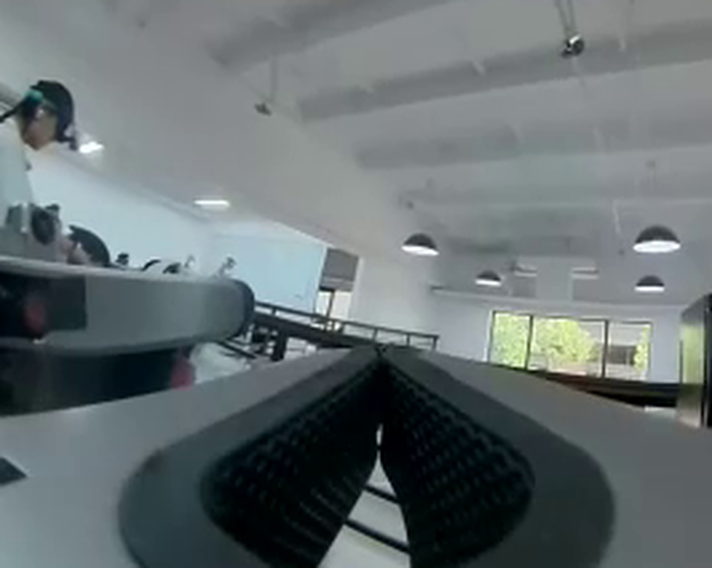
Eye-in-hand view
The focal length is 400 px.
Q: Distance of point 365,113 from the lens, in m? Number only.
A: 5.015
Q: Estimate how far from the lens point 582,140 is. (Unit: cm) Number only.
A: 463.7
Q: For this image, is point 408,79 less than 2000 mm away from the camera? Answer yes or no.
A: no
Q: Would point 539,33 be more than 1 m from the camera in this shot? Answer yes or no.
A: yes
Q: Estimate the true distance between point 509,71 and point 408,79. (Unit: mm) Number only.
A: 1268
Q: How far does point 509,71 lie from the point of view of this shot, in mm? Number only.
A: 3698
